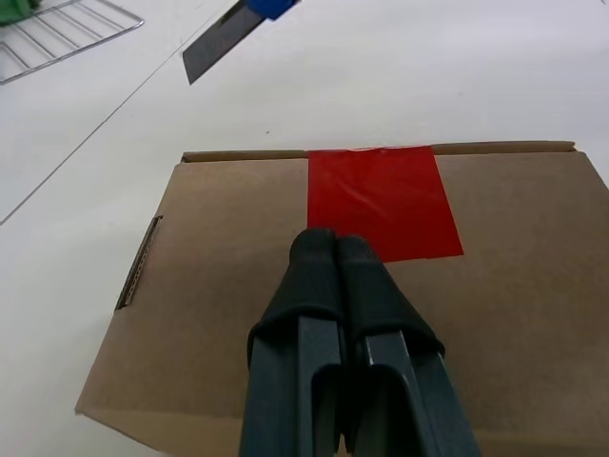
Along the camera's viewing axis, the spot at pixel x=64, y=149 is 0.291 m out.
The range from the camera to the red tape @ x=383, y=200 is 0.122 m.
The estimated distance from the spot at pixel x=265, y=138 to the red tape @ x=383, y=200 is 0.162 m.
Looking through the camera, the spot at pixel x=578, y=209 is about 0.111 m away.
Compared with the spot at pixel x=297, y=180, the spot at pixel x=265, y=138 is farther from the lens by 0.133 m.
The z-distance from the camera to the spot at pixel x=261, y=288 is 0.104 m.
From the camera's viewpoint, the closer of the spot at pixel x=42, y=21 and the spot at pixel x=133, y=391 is the spot at pixel x=133, y=391.
